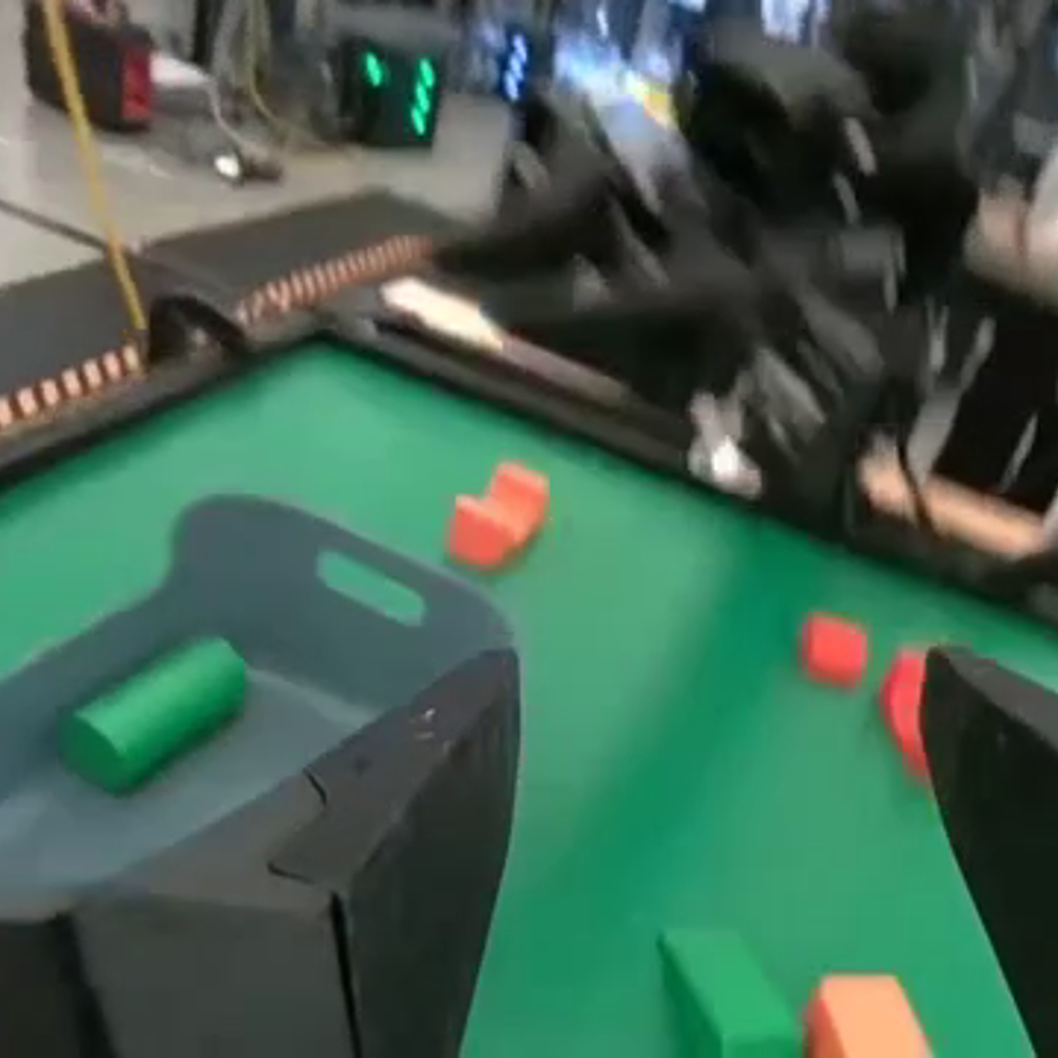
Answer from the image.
The estimated width of the green block near (151, 706) is 3 centimetres.
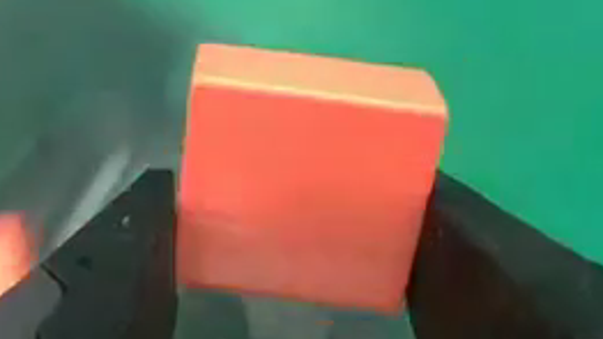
The estimated width of the red block near (307, 174) is 3 centimetres.
